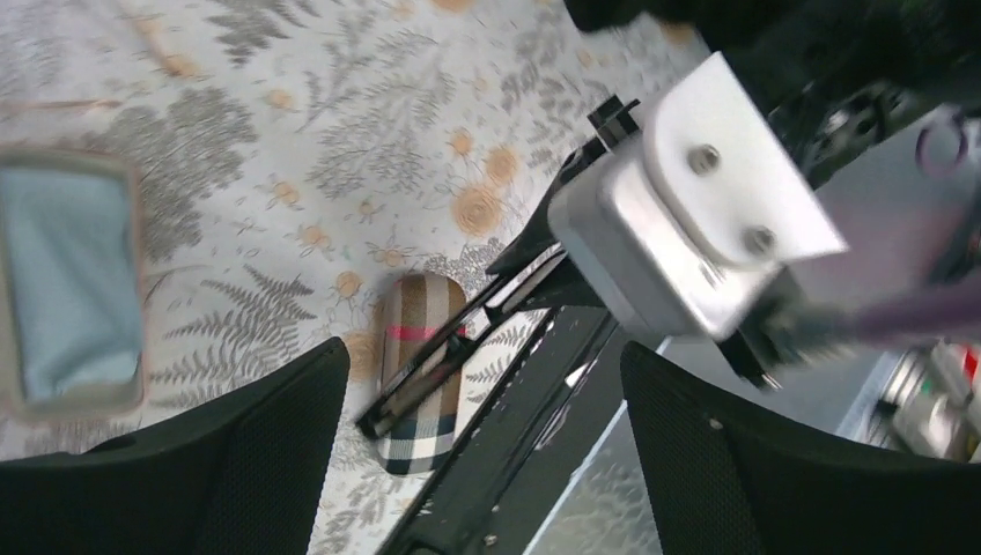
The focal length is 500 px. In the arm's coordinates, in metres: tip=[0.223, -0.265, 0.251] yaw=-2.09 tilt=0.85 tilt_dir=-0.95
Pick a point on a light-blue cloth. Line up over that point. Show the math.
Light-blue cloth: at (63, 208)
Spot straight below the gripper: (350, 270)
Error right in the image: about -0.163 m
Error up in the image: about 0.044 m
Image right, in the arm's axes = (cos(yaw), sin(yaw)) = (cos(-2.09), sin(-2.09)) = (-0.496, -0.868)
Image up, in the arm's axes = (-sin(yaw), cos(yaw)) = (0.868, -0.496)
Move = error right * image right + error up * image up = -0.163 * (-0.496, -0.868) + 0.044 * (0.868, -0.496) = (0.119, 0.120) m
New position = tip + move = (0.223, -0.265) + (0.119, 0.120) = (0.342, -0.145) m
Length of the move = sqrt(0.119^2 + 0.120^2) = 0.169 m
Lined up already (within 0.02 m)? 0.169 >= 0.02, so no
